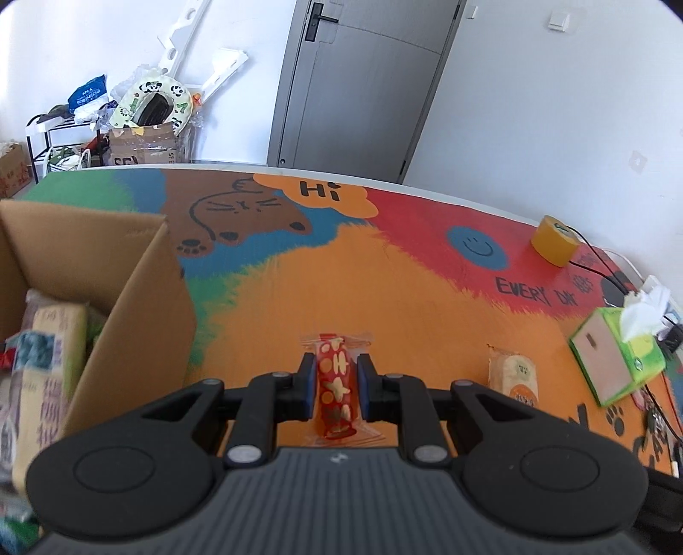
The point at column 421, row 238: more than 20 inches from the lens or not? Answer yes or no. No.
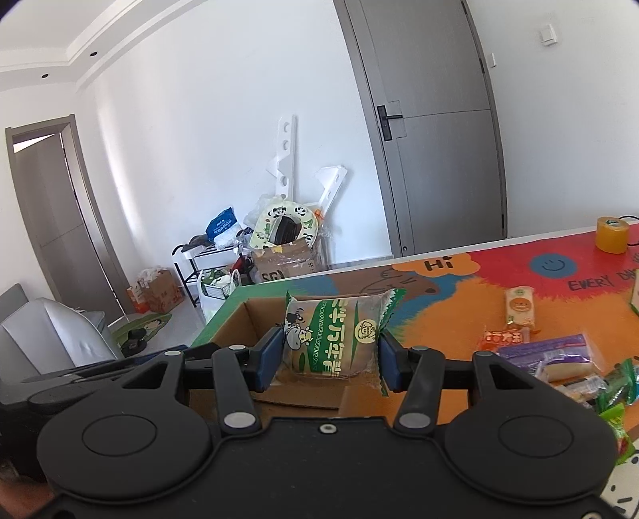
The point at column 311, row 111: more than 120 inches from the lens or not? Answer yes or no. No.
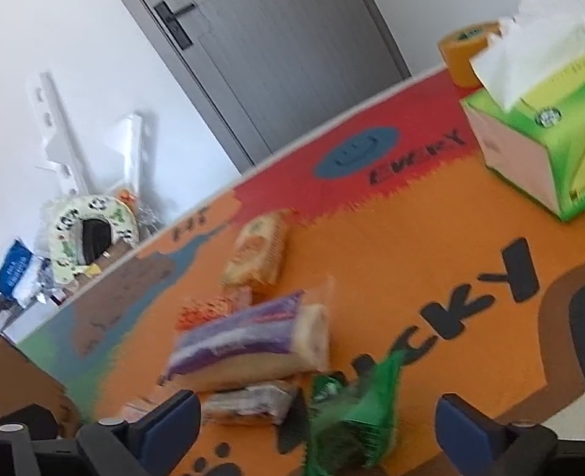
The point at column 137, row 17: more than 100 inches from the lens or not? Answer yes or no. No.
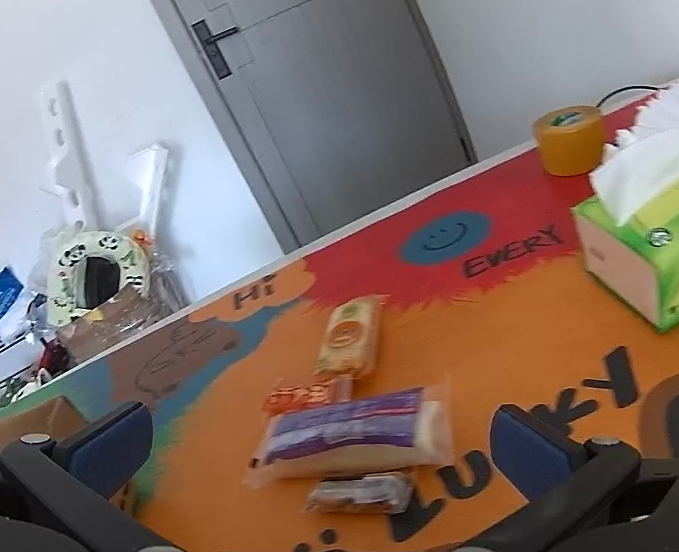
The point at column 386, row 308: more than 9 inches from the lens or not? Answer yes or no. Yes.
